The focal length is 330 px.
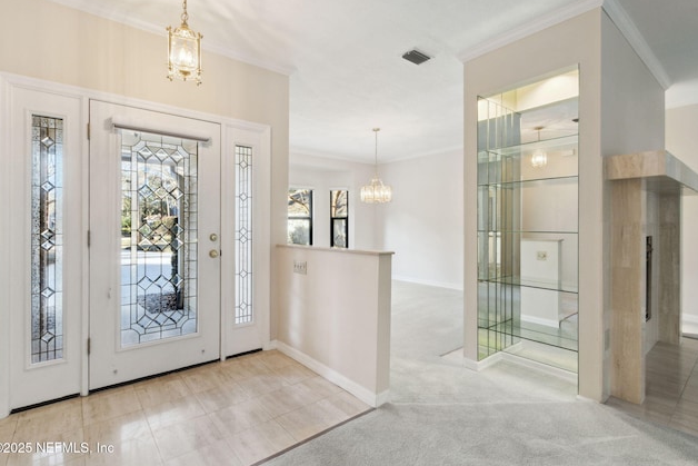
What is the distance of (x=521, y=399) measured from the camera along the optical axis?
2483mm

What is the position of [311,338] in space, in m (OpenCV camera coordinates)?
(-0.33, 0.95, 3.00)

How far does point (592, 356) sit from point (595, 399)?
0.31 m

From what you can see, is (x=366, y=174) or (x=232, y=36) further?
(x=366, y=174)

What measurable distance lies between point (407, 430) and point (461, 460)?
1.19ft

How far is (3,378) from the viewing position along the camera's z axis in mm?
2199

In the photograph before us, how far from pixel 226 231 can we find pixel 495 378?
2.71 metres

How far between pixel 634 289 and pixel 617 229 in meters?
0.45

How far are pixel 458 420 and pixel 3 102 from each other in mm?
3641

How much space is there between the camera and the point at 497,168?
312 cm

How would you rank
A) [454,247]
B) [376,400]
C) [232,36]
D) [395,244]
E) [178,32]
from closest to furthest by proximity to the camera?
1. [178,32]
2. [376,400]
3. [232,36]
4. [454,247]
5. [395,244]

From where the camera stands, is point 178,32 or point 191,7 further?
point 191,7

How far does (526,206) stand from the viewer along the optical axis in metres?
3.27

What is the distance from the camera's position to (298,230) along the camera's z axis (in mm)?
8367

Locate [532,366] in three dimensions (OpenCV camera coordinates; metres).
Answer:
(1.67, 1.21, 3.05)

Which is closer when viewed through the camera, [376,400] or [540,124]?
[376,400]

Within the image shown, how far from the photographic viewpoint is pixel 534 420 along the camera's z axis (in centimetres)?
222

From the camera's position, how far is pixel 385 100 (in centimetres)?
430

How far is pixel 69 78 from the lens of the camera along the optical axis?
2.40 meters

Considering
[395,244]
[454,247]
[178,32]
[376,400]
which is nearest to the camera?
[178,32]

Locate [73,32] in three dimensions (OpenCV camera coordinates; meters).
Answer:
(-2.01, -1.46, 2.42)

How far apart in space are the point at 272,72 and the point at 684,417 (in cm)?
433

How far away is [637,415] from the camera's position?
229 cm
